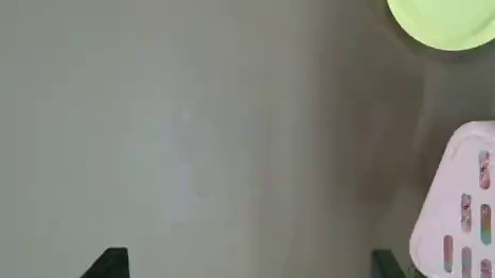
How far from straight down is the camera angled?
13°

